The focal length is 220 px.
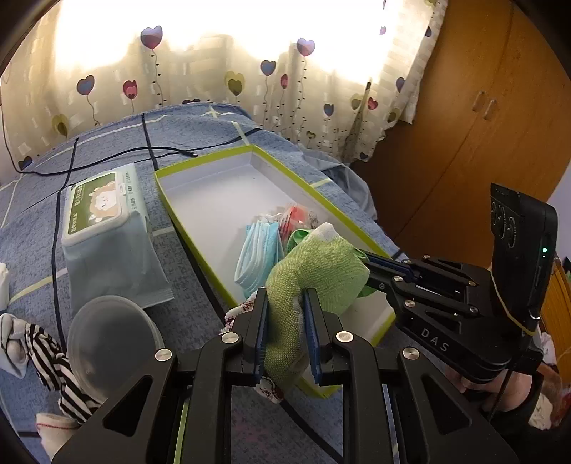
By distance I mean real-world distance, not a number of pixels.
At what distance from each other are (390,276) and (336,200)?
0.593ft

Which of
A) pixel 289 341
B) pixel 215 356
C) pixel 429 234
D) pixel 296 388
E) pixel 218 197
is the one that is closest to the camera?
pixel 215 356

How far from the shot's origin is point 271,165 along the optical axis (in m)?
0.291

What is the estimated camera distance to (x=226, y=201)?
0.258 meters

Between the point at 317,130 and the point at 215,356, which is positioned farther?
the point at 317,130

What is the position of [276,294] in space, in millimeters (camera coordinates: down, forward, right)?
(28, 110, -4)

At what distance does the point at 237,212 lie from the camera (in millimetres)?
253

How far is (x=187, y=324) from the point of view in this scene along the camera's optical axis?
15.9 cm

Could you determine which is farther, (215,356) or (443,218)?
(443,218)

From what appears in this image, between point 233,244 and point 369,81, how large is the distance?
0.809 metres

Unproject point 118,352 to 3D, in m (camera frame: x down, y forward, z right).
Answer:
(0.065, 0.087, -0.095)

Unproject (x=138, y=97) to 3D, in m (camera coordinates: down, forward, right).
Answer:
(-0.332, 0.346, -0.341)

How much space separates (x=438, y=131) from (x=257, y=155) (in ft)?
2.546

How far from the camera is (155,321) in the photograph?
15.2cm

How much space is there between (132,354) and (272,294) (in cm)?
9.1

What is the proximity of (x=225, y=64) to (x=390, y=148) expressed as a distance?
28.54 inches

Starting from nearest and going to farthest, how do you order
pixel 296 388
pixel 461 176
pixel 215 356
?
pixel 215 356, pixel 296 388, pixel 461 176

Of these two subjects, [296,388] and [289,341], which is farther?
[296,388]

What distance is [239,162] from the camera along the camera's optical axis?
0.981 feet

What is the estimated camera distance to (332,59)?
19.74 inches

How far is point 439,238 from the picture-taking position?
2.499 ft

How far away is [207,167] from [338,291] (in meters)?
0.228

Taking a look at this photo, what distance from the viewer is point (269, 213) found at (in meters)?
0.266
